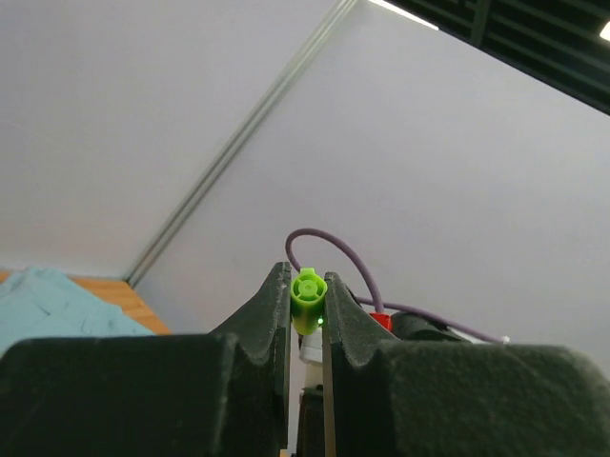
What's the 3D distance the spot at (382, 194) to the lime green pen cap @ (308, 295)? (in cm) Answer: They're about 72.1 centimeters apart.
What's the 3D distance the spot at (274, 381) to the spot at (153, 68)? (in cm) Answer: They're about 69.7 centimeters apart.
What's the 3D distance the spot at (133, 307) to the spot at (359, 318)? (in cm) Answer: They're about 83.8 centimeters apart.
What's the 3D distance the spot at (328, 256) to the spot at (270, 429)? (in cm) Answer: They're about 76.0 centimeters apart.
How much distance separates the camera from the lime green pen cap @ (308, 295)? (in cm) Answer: Depth: 12.3 centimeters.
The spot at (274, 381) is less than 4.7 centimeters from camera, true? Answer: nope
